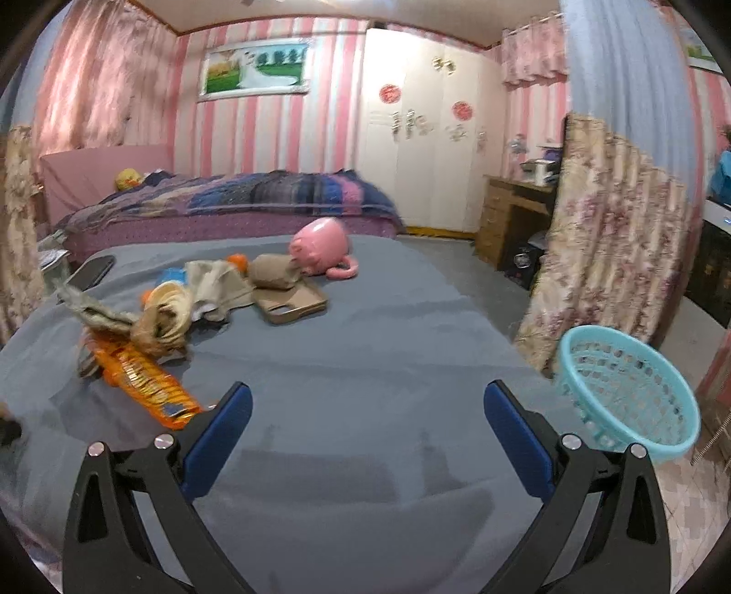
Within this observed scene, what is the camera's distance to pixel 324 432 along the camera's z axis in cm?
17.9

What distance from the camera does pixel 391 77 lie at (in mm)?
2047

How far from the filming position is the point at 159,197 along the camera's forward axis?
3.817ft

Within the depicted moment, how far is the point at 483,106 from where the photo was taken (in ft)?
7.38

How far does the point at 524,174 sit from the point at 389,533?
8.836 ft

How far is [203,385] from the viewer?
7.78 inches

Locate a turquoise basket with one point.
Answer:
(630,393)

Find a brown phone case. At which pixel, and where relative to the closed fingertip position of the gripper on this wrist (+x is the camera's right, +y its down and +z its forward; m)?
(289, 303), offset (-0.091, -0.032, 0.195)

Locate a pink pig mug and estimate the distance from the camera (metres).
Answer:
[322, 249], 0.392 metres

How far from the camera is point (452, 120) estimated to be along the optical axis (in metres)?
2.31

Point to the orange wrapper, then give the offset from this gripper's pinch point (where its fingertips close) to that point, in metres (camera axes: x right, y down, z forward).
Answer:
(142, 379), offset (-0.176, 0.026, 0.032)

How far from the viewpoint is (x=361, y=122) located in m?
2.23

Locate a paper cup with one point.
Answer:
(174, 306)

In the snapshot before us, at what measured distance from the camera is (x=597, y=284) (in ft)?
2.39

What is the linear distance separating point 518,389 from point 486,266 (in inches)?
84.08

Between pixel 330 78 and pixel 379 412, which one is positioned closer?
pixel 379 412

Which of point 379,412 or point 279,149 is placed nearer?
point 379,412

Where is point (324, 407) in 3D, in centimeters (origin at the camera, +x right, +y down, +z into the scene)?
(-3.1, 8.1, 19.9)

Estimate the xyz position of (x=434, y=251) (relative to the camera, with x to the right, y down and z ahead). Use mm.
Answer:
(585, -415, 2363)

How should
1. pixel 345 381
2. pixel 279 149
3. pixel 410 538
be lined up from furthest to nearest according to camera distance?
pixel 279 149, pixel 345 381, pixel 410 538

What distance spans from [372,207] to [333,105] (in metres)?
2.25

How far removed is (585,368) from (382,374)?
0.34 metres
